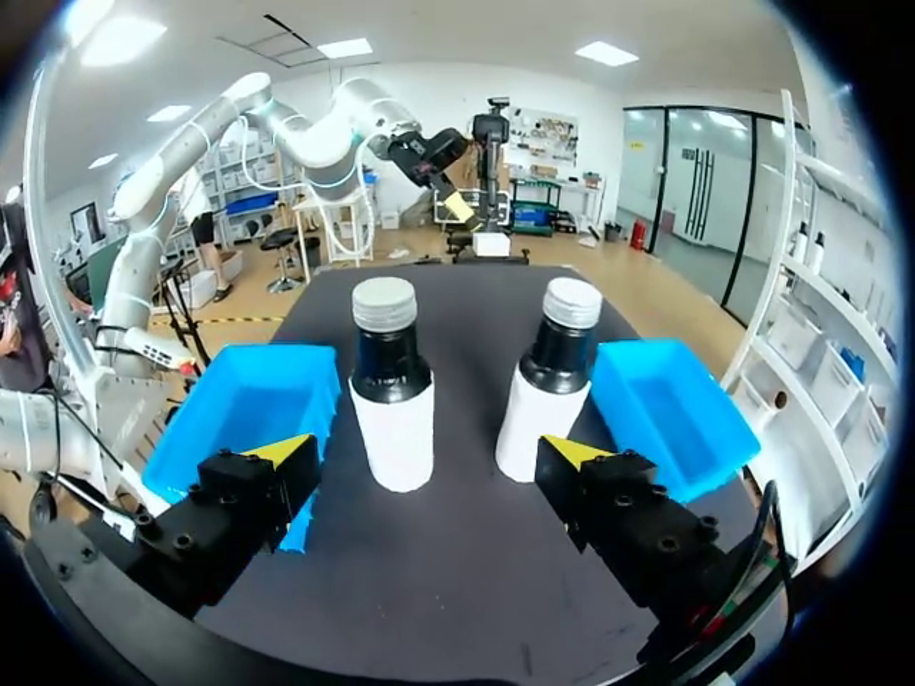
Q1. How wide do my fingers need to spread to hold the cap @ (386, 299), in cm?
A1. 3.9

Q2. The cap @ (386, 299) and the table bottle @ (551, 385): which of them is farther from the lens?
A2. table bottle

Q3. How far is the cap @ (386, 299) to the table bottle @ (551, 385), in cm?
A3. 12.9

